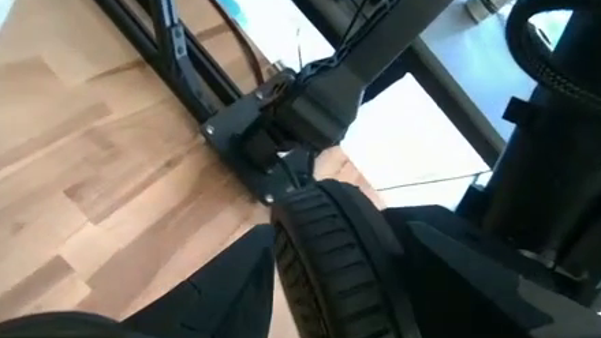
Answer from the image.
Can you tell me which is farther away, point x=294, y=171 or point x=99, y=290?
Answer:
point x=294, y=171
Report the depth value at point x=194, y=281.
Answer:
7.4 centimeters
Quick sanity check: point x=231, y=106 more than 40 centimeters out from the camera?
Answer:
yes
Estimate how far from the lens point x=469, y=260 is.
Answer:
8.2 centimeters
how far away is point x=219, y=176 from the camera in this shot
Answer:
52.8 centimeters
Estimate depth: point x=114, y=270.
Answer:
40.6 centimeters
